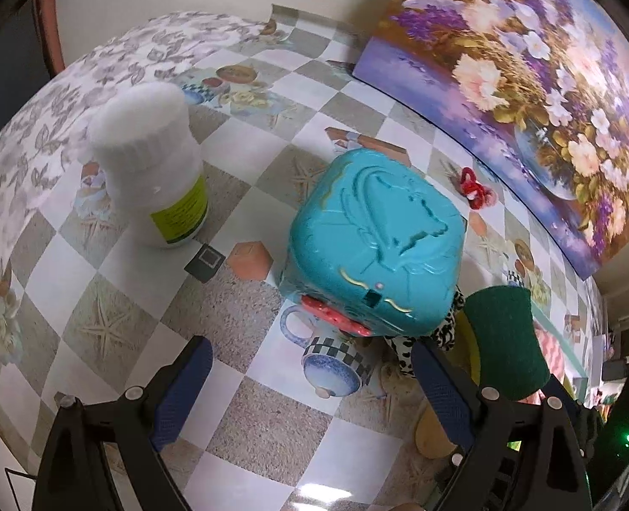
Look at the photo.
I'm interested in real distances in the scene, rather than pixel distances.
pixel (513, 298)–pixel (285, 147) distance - 24.0 centimeters.
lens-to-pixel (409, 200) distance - 11.6 centimeters.
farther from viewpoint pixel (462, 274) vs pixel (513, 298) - Pixel (462, 274).
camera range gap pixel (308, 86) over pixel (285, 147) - 4.6 centimeters.
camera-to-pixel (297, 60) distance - 29.0 centimeters.
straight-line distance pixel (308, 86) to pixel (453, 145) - 20.7 centimeters.
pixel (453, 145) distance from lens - 30.2 centimeters.
